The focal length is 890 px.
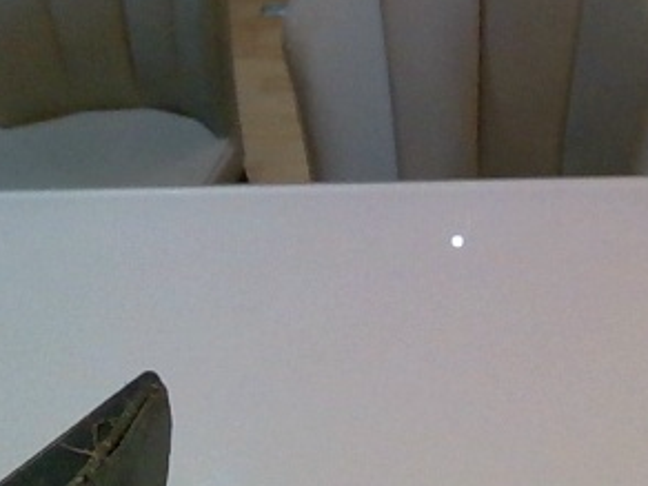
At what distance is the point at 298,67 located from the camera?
100.5cm

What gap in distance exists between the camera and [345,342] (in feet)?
2.102

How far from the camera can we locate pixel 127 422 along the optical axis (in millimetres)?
93

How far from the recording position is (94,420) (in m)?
0.094

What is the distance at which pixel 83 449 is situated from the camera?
0.089 metres

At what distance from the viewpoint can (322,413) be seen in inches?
23.00

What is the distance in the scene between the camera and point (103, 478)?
0.087 metres

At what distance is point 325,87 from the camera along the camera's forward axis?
101.5 centimetres
